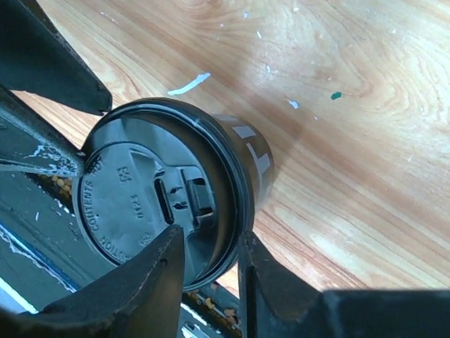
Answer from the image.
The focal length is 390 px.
> How far does the hand need to go straight ahead to be even with the black-lidded cup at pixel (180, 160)? I need it in centimeters.
about 2.3 cm
> Within 5 cm, is the end effector aimed at the black-lidded cup? Answer yes or no.
yes
